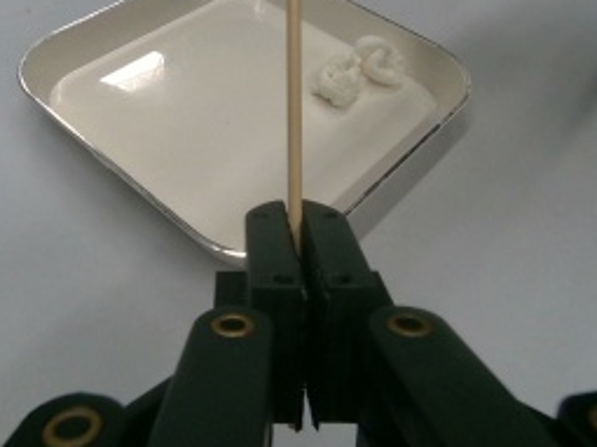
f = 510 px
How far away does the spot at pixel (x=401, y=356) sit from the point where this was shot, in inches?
2.6
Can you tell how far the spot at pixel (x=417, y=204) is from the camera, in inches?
8.0
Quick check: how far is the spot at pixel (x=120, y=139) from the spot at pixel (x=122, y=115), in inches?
0.6
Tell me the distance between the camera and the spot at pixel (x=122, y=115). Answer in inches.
8.2
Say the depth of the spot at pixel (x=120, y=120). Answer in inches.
8.1
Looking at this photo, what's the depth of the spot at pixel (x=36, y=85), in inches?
7.8
